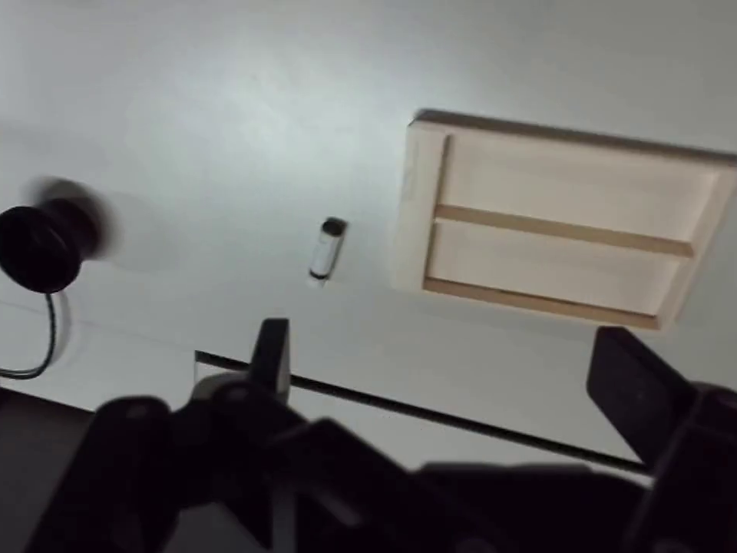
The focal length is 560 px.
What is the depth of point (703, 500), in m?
0.08
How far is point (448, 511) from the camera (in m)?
0.08
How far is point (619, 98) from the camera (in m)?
0.50
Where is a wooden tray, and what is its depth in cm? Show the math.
Location: (558, 223)
Endpoints: (402, 201), (707, 245)
Size in pixels = √((707 - 402)² + (245 - 201)²) = 308 px
Real size ≈ 29.3 cm
Depth = focal length · real size / size in pixels = 560 · 29.3 / 308 = 53.3 cm
